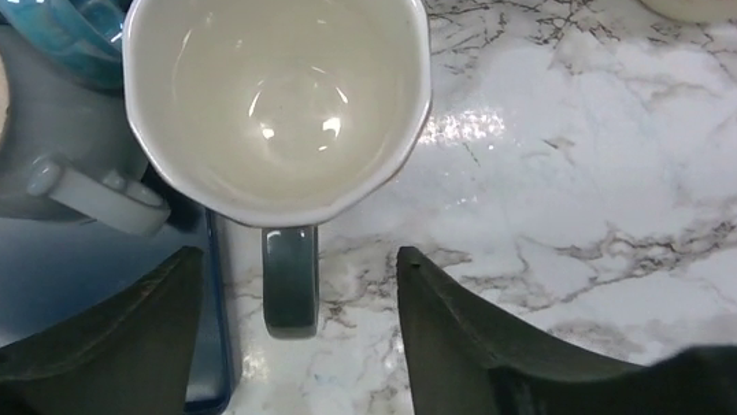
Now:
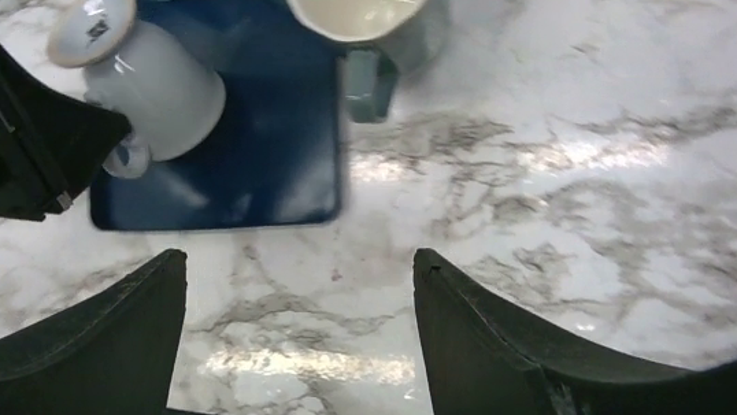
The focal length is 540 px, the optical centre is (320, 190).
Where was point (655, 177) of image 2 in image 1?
[651, 314]
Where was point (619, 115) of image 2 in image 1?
[605, 234]
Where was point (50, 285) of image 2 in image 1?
out of view
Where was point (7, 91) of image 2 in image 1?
moved
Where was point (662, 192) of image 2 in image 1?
[660, 332]
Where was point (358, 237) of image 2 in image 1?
out of view
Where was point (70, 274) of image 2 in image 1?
out of view
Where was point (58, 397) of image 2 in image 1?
on the gripper
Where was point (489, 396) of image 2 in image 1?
on the gripper
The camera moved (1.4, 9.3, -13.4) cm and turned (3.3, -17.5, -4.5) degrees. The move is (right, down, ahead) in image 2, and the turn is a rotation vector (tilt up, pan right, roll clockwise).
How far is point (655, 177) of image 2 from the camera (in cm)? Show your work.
In image 1: (651, 314)
Lens distortion: small
With the camera's turn undone = (651, 314) rotated by (-3.3, 17.5, 4.5) degrees = (935, 432)
Parallax in x = 935 - 655 = 280 px
Pixels from centre = 935 - 320 = 615 px
Depth = (focal length × move right - pixels from centre × move ahead) / parallax = (540 × 1.4 - 615 × (-13.4)) / 280 = (756 - (-8241)) / 280 = 8997 / 280 = 32.1 cm
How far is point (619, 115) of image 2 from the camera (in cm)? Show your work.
In image 1: (605, 234)
Lens distortion: small
With the camera's turn undone = (605, 234) rotated by (-3.3, 17.5, 4.5) degrees = (863, 317)
Parallax in x = 863 - 619 = 244 px
Pixels from centre = 863 - 320 = 543 px
Depth = (focal length × move right - pixels from centre × move ahead) / parallax = (540 × 1.4 - 543 × (-13.4)) / 244 = (756 - (-7276.2)) / 244 = 8032.2 / 244 = 32.9 cm
